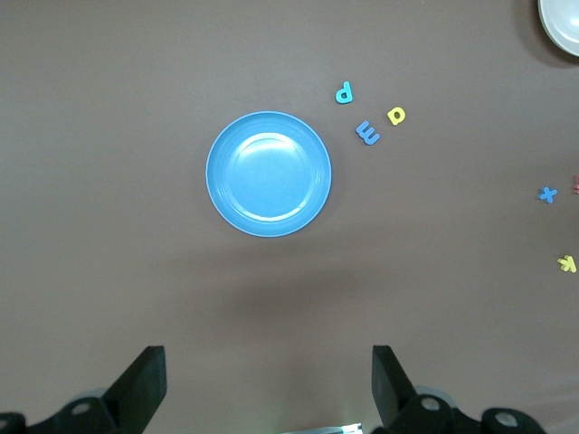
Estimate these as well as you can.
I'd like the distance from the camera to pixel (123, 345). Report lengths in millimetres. 620 millimetres.
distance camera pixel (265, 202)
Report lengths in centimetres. Approximately 58.0 centimetres.
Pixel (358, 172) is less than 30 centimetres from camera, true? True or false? False
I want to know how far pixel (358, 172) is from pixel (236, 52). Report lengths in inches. Roughly 10.6 inches in a straight line.
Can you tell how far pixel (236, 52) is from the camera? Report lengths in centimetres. It's 54.3 centimetres away.
